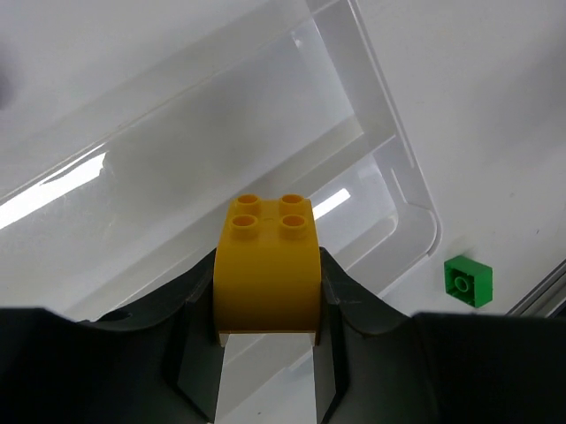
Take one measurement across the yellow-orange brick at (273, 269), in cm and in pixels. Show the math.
True span ≈ 3.3 cm
Edge pixels: (214, 269), (320, 269)
Apparent span = 320 - 214 = 106 px
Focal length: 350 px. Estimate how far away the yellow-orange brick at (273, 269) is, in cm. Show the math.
Depth = focal length × true span / apparent span = 350 × 3.3 / 106 = 10.9 cm
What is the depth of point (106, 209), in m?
0.185
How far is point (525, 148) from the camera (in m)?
0.307
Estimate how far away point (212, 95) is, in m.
0.193
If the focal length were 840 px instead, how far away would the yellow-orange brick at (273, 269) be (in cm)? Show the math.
Depth = focal length × true span / apparent span = 840 × 3.3 / 106 = 26.2 cm
